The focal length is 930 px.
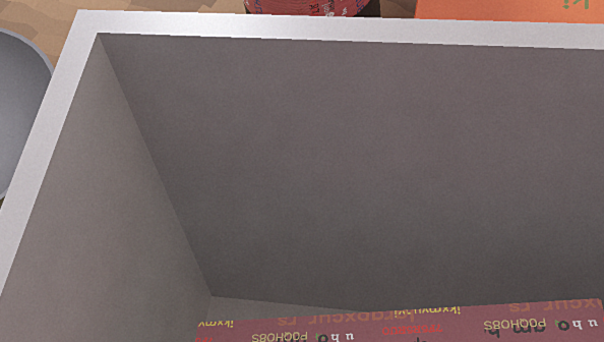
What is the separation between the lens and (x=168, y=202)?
0.434 m

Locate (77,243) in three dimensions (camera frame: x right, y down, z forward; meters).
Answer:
(-0.082, 0.027, 0.336)

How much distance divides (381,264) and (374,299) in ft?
0.132

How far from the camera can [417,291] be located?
47.3 cm

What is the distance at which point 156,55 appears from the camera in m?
0.347

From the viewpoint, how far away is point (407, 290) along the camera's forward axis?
18.67 inches

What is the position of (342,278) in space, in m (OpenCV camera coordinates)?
(0.020, 0.054, 0.475)

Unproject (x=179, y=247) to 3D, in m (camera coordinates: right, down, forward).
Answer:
(-0.060, 0.038, 0.455)

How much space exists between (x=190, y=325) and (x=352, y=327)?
138 mm

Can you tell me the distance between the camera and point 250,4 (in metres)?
0.577

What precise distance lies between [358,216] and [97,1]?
1.094 feet

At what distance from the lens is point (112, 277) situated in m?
0.372

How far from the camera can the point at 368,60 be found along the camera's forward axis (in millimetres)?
330

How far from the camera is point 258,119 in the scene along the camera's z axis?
37.1cm

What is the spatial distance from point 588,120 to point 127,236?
0.186 metres

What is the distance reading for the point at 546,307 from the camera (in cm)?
36.2
